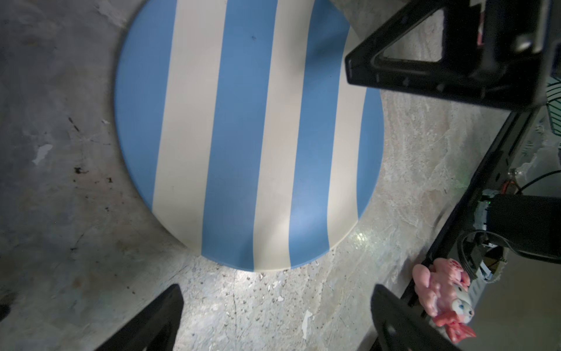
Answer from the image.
[request] What is the depth value of the surface at (127, 151), in metres? Number only.
[reply] 0.110
[request] Estimate the distance between the camera and the surface at (112, 252). (in metres) Number only.
[reply] 0.113
[request] Depth reading at the surface at (46, 206), in metres? Number only.
[reply] 0.102
[request] For this image, determine the depth of the surface at (264, 229). (in metres) Number only.
[reply] 0.149
[request] What is the distance between the camera and the surface at (295, 329), in metres? Number only.
[reply] 0.163
